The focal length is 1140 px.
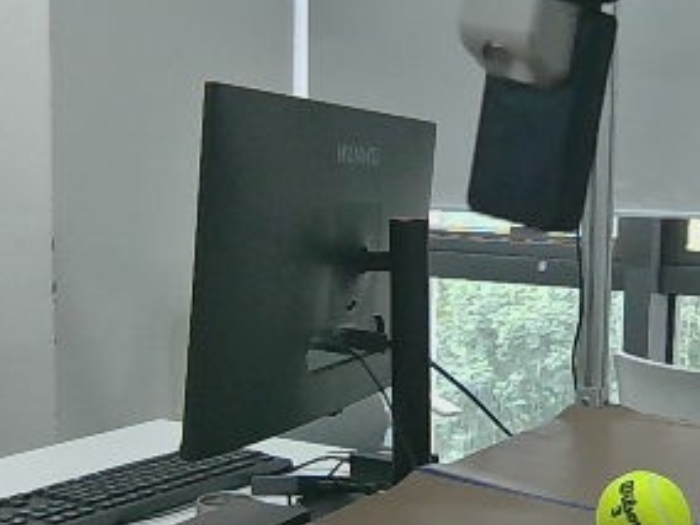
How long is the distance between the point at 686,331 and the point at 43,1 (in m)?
1.668

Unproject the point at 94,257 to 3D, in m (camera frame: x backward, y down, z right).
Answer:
(-2.394, -0.008, -0.507)

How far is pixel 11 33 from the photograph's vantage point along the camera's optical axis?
91.33 inches

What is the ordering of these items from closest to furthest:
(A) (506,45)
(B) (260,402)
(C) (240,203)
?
(A) (506,45) → (C) (240,203) → (B) (260,402)

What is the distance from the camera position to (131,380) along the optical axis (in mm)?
2498

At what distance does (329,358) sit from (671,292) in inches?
72.47

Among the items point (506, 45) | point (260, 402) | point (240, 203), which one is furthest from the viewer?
point (260, 402)

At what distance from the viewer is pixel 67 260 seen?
91.96 inches

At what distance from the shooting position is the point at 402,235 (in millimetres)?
1155

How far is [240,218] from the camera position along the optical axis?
0.994 m

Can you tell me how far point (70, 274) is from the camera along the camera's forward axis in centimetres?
234.4

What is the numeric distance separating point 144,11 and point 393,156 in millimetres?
1337

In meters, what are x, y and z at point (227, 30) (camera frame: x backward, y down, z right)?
(-2.699, -0.527, -0.272)

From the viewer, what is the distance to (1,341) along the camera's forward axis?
239.0cm

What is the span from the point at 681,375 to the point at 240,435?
1249 millimetres

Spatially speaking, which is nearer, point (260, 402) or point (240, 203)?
point (240, 203)

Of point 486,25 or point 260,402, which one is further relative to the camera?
point 260,402

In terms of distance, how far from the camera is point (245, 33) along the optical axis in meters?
2.748

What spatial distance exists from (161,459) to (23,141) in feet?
3.514

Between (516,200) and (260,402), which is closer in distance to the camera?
(516,200)

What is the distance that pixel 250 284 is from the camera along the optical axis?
40.27 inches

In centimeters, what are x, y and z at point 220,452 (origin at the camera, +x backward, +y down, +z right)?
(-101.0, 16.5, -11.1)

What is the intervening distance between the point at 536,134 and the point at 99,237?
2266 mm
